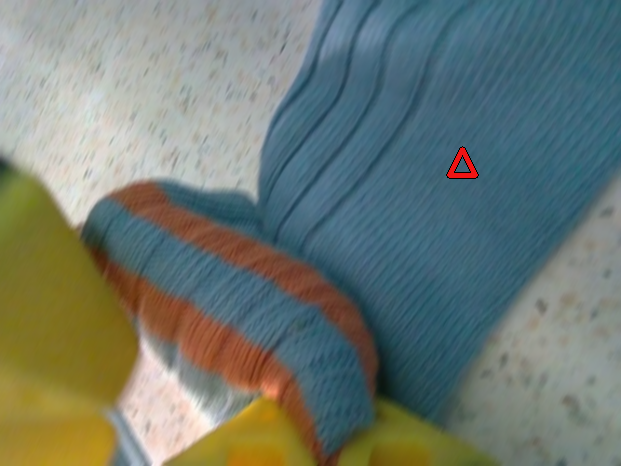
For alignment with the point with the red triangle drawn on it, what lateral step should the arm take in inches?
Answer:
right by 1.2 in
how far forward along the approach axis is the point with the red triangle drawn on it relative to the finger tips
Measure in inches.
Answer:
approx. 1.1 in
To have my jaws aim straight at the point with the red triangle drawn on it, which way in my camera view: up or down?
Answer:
up
